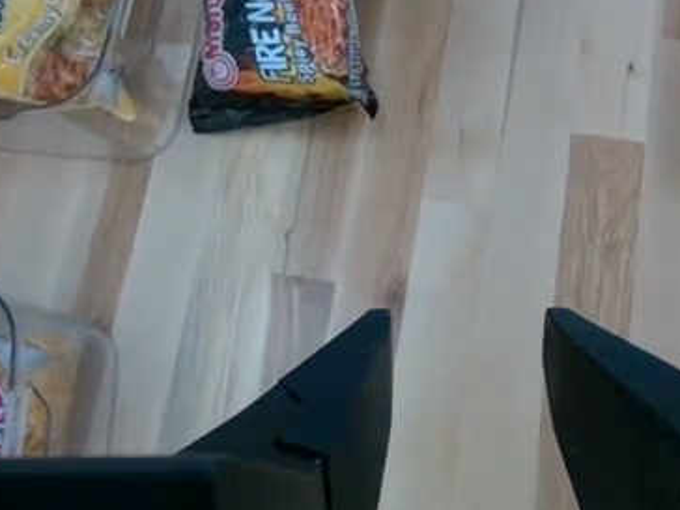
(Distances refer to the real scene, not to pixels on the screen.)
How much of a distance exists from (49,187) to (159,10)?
0.141m

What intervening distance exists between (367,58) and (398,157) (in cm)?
7.3

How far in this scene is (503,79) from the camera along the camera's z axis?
38.1 cm

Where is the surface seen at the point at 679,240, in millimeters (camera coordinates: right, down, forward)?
(206, -9, 346)

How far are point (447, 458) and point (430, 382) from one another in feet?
0.143

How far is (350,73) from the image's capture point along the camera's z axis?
36.0 cm

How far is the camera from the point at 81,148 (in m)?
0.415

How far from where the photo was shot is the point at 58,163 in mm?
419

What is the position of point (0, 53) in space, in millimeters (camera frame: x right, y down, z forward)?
(-189, -114, 359)

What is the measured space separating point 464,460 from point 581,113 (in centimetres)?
22.6

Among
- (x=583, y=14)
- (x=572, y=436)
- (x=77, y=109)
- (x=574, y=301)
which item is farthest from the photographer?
(x=77, y=109)

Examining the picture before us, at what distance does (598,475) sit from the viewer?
80 mm

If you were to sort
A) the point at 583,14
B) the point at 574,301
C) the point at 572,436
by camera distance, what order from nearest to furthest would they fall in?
1. the point at 572,436
2. the point at 574,301
3. the point at 583,14

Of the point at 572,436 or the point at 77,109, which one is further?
the point at 77,109

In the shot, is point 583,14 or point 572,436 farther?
point 583,14

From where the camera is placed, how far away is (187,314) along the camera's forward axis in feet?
1.265

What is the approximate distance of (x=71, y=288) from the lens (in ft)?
1.316

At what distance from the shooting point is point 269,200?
0.391 metres

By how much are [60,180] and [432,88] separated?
9.87 inches

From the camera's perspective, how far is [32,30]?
365 mm

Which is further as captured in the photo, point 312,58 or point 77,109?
point 77,109

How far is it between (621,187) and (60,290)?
0.357 metres

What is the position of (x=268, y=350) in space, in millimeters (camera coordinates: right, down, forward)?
(-41, 57, 373)
